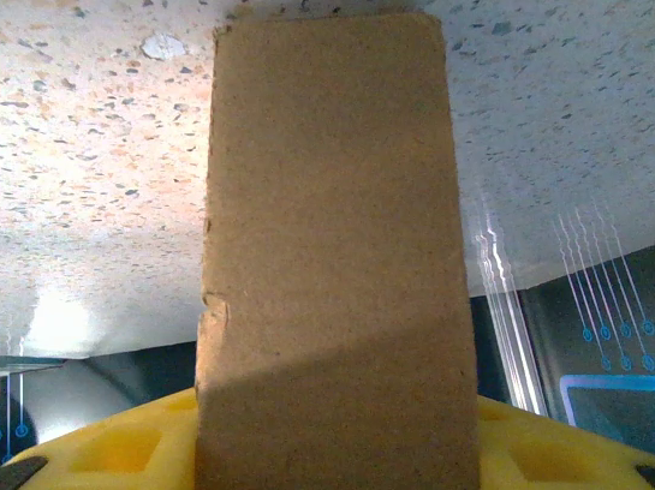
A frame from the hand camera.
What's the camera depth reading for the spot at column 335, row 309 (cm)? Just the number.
6.7
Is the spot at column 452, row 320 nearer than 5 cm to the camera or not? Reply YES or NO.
NO
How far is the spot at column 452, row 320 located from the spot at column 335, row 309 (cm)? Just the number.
1.6
